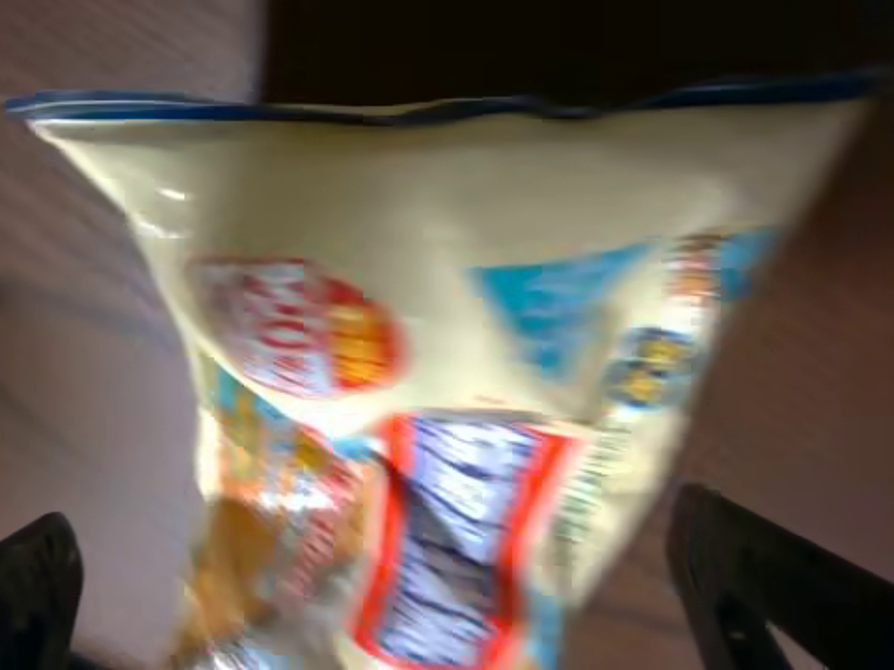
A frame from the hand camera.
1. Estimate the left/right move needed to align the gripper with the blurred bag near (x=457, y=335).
right by 0.8 in
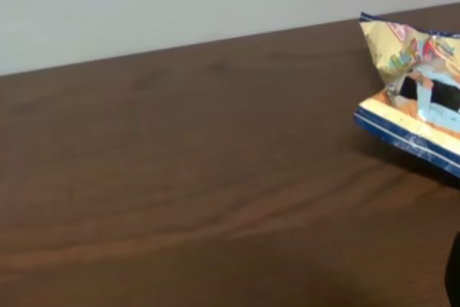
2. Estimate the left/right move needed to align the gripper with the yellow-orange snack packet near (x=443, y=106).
right by 6.7 in
